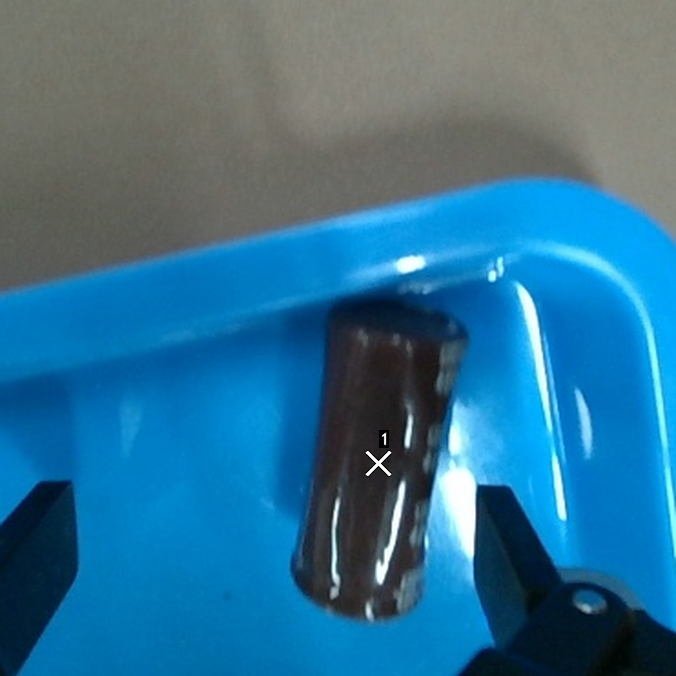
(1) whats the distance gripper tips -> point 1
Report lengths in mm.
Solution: Roughly 41 mm.
